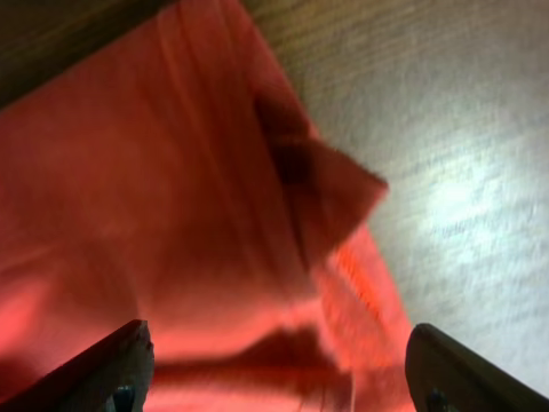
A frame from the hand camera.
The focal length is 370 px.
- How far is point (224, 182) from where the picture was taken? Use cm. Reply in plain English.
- Measured from the camera, point (224, 182) is 10.1 centimeters away.
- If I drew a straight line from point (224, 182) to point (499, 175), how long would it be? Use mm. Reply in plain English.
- Point (224, 182) and point (499, 175) are 83 millimeters apart.
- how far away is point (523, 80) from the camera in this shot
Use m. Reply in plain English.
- From the viewpoint of this photo, point (523, 80) is 0.100 meters away.
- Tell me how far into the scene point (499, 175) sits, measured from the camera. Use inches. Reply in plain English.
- In camera coordinates, point (499, 175) has a depth of 4.4 inches.
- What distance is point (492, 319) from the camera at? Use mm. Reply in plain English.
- In this image, the depth of point (492, 319) is roughly 140 millimeters.
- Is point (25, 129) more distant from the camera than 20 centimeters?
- No
